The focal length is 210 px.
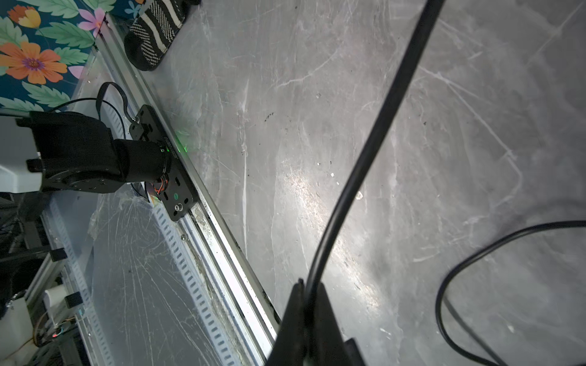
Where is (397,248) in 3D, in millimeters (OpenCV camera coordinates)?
(102, 70, 220)

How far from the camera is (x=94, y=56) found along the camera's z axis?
44.9 centimetres

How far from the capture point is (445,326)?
0.21 m

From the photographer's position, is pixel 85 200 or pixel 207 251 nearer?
pixel 207 251

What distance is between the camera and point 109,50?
16.65 inches

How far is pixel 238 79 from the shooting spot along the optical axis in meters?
0.30

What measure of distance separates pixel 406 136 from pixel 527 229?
0.406 ft

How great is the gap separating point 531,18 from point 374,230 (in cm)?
21.7

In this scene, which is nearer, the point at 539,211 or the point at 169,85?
the point at 539,211

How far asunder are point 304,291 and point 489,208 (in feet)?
0.65

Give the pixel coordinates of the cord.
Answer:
(374, 142)

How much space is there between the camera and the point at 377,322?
0.766 feet

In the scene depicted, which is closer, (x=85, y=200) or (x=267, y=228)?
(x=267, y=228)

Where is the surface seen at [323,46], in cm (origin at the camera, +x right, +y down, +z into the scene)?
(2.4, -14.5, 24.3)

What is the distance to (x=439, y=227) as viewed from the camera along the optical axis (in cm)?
20.4

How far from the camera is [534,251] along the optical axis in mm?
176

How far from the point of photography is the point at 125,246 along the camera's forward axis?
43.6 cm

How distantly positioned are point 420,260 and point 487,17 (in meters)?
0.22
